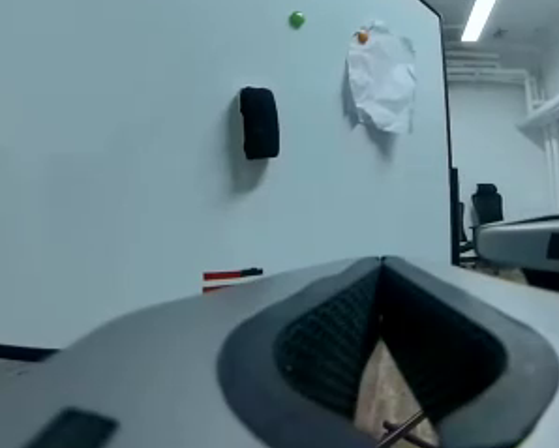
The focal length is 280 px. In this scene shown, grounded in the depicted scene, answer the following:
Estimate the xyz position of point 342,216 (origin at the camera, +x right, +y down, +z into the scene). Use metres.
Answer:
(0.121, -0.012, 0.562)

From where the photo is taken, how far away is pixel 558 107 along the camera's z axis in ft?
6.822

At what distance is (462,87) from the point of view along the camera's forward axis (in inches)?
119.79

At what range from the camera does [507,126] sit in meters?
2.824

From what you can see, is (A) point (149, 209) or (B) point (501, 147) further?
(B) point (501, 147)

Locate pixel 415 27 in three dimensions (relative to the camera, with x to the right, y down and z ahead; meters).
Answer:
(0.387, -0.583, 0.636)

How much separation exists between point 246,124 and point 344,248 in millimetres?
304

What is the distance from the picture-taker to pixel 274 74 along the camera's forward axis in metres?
0.463

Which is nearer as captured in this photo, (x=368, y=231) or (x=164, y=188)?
(x=164, y=188)

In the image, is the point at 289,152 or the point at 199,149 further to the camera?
the point at 289,152

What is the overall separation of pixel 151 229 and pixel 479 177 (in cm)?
381.4

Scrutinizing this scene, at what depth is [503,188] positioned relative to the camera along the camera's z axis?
2921 mm

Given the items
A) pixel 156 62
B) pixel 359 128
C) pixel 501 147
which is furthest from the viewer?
pixel 501 147

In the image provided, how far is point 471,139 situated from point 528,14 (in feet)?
6.583

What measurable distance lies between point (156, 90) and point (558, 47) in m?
4.687

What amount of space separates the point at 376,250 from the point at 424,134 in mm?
357

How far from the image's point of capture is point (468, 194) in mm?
3128

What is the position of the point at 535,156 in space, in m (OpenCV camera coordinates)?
(3.332, -0.652, 2.688)

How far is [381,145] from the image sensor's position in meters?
0.600

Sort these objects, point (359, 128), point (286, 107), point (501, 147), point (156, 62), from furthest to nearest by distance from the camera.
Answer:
point (501, 147)
point (359, 128)
point (286, 107)
point (156, 62)

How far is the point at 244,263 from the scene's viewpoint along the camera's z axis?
0.479m

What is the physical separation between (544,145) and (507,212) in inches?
44.28

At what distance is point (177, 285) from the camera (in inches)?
17.17
